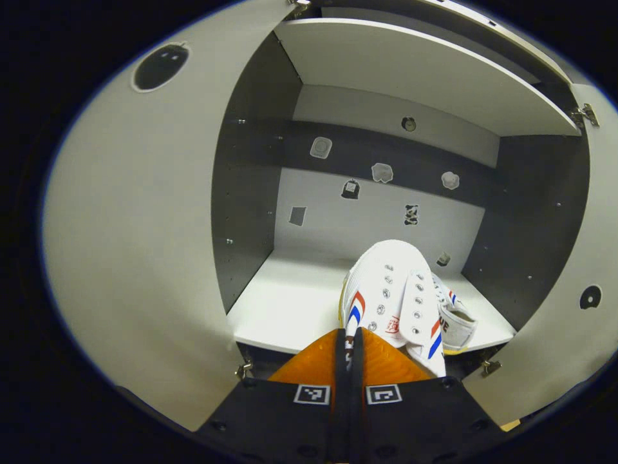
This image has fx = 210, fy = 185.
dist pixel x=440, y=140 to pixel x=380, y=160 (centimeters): 19.8
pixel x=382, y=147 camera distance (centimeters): 47.4
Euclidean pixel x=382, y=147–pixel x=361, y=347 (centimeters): 52.6
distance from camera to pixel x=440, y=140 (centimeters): 43.7
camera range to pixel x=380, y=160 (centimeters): 48.8
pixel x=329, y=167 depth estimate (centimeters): 51.1
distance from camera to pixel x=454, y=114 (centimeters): 38.7
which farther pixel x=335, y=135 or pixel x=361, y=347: pixel x=335, y=135
